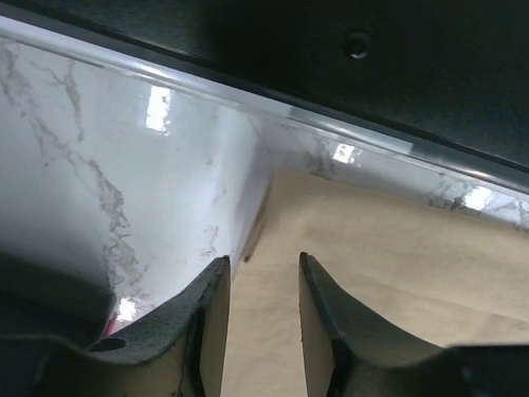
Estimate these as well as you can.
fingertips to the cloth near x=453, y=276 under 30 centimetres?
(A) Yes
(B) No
A

